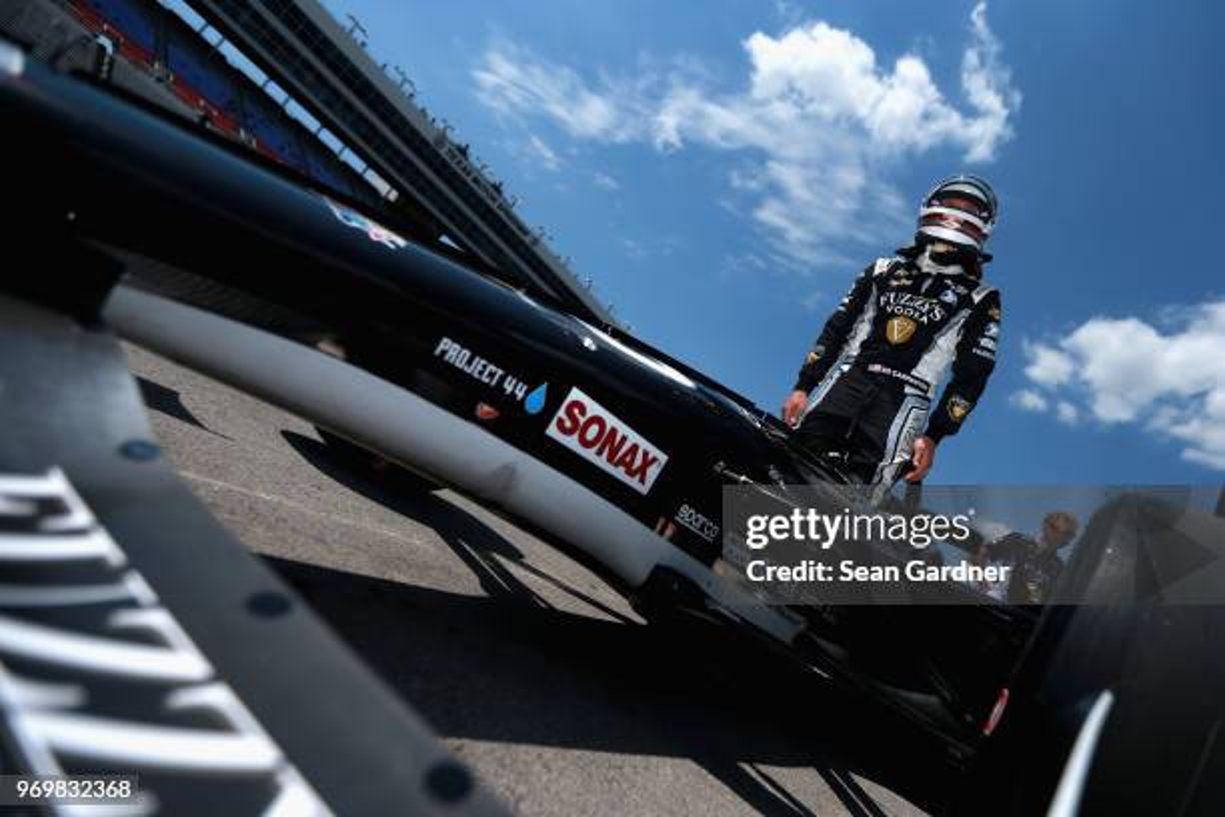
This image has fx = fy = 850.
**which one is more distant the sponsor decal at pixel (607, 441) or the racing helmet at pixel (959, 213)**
racing helmet

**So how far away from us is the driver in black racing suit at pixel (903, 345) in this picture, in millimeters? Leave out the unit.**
2679

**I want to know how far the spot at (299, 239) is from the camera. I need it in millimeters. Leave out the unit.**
1424

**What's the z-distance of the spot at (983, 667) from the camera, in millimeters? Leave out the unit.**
1968

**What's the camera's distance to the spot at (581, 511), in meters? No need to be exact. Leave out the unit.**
1.72

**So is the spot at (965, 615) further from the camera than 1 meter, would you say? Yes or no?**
yes

